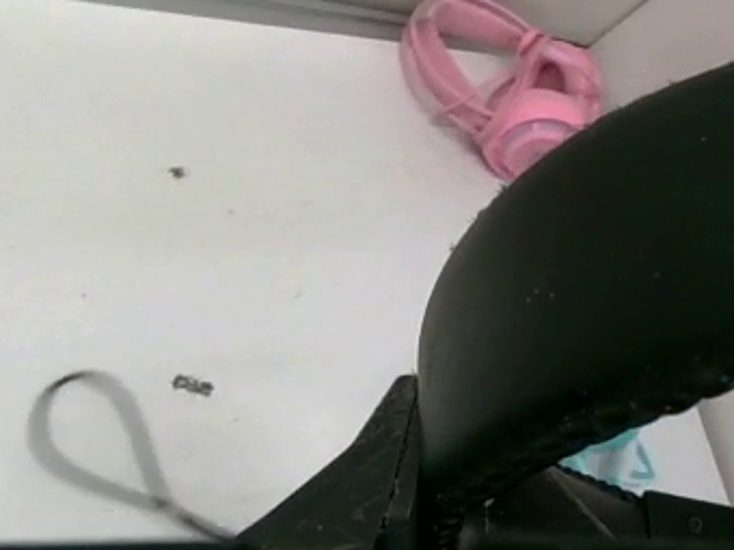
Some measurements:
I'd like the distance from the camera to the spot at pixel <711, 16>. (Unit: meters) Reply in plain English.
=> The spot at pixel <711, 16> is at a depth of 0.879 metres.
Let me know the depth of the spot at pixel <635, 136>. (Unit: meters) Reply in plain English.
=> Seen from the camera, the spot at pixel <635, 136> lies at a depth of 0.075 metres.
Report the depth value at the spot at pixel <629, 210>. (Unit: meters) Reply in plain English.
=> The depth of the spot at pixel <629, 210> is 0.073 metres.
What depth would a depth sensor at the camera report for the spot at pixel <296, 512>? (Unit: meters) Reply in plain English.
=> The spot at pixel <296, 512> is at a depth of 0.090 metres.
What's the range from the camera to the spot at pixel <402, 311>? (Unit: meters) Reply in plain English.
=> The z-distance from the camera to the spot at pixel <402, 311> is 0.740 metres.
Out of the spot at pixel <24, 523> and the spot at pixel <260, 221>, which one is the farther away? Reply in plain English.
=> Seen from the camera, of the spot at pixel <24, 523> and the spot at pixel <260, 221> the further one is the spot at pixel <260, 221>.
